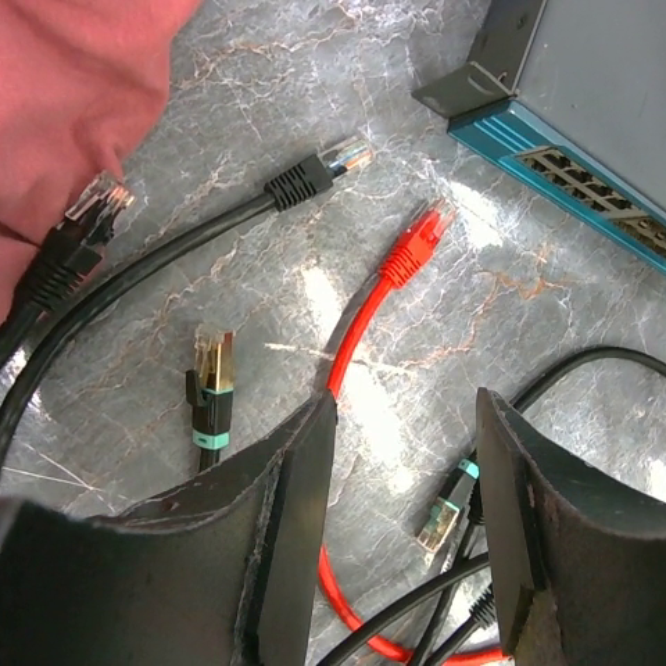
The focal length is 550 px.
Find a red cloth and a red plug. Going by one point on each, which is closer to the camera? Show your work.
Red cloth: pixel (61, 77), depth ~ 14.4 cm
Red plug: pixel (412, 250), depth ~ 22.1 cm
Comparison: 14.4 < 22.1
Answer: red cloth
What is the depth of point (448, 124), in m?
0.234
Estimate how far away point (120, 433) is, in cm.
18.6
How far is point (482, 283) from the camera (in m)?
0.253
